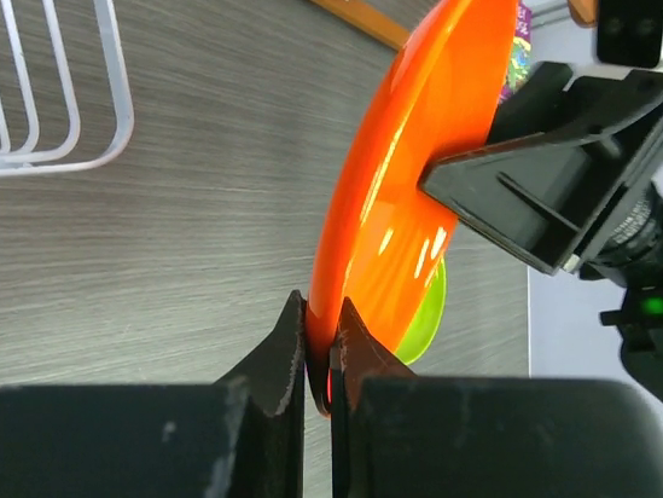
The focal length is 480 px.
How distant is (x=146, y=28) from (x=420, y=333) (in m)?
0.350

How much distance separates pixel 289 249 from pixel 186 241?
0.295 feet

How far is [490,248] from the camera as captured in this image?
2.134ft

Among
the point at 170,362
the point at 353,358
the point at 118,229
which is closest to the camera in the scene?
the point at 353,358

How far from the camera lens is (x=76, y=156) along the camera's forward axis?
0.258m

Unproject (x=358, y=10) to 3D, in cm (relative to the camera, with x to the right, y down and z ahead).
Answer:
(2.3, -20.4, 40.0)

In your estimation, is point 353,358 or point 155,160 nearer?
point 353,358

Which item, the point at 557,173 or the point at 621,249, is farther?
the point at 621,249

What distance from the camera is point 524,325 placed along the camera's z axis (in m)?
0.745

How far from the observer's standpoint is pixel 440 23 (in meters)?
0.107

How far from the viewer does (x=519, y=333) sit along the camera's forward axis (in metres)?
0.728

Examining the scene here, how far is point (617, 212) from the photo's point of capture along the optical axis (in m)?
0.218

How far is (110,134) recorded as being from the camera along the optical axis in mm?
271

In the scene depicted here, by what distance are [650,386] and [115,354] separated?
0.322 metres

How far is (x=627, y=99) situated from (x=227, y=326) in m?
0.266

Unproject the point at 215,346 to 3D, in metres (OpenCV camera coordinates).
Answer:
(-0.079, 0.066, 0.323)

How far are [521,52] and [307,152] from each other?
1.474ft

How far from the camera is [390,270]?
20.4 cm

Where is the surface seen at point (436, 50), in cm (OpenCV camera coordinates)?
(2.4, -4.5, 10.5)

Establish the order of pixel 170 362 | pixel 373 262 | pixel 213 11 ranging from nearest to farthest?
pixel 373 262, pixel 170 362, pixel 213 11

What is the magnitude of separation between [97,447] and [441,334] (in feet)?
1.783

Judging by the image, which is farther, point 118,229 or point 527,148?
point 118,229

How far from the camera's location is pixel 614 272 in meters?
0.278
